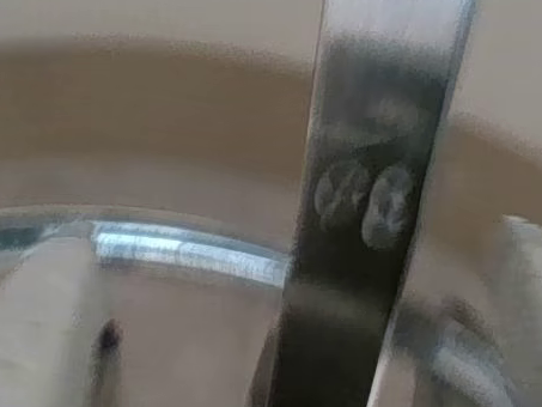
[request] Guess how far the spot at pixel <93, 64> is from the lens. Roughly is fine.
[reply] 173 mm
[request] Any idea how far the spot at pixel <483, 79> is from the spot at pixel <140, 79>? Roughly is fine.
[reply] 75 mm
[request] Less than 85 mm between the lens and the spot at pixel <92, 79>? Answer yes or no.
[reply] no
